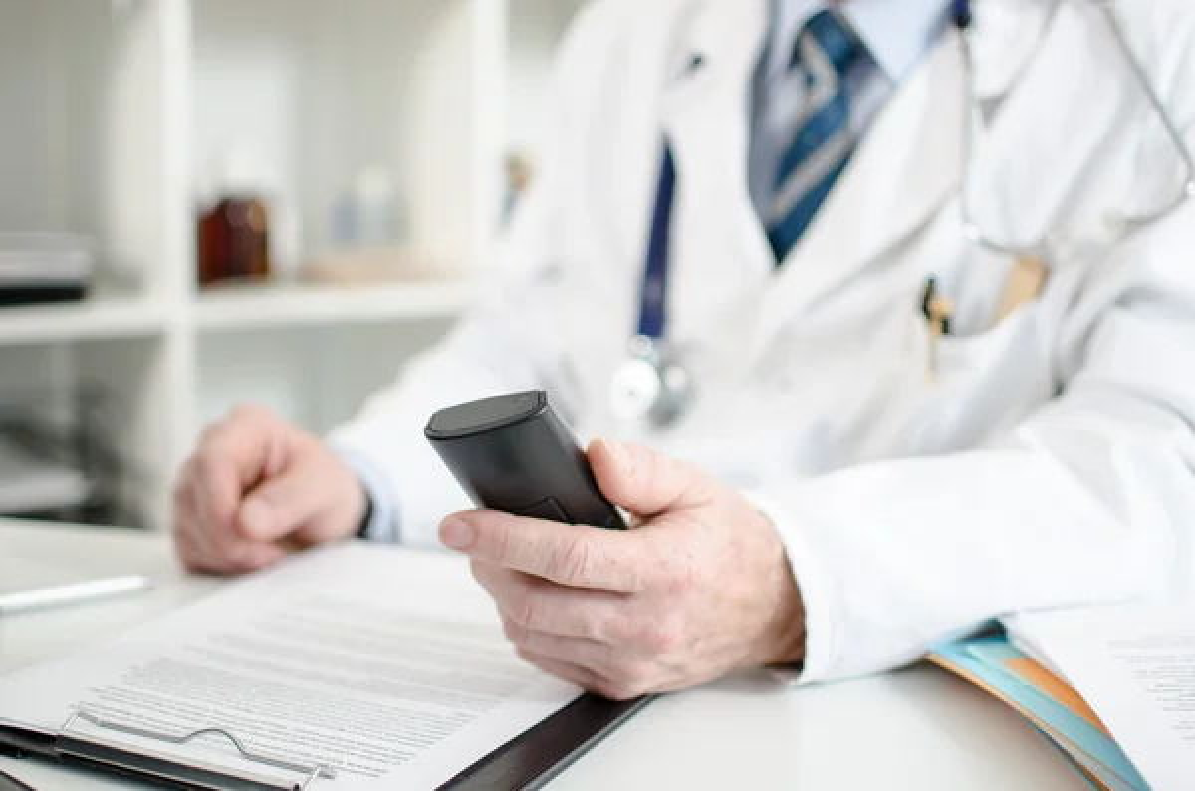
Width of the brown bottle seen at column 234, row 232 greater than 0.14 ft? yes
Tell me if the stethoscope chest piece seen at column 652, row 385 would slide into a 0.4 ft opening without touching the sides. yes
Quick one: the pen seen at column 937, row 323 or the brown bottle seen at column 234, row 232, which is farther out from the camera? the brown bottle
Actual length of the brown bottle seen at column 234, row 232, please. roughly 0.4 ft
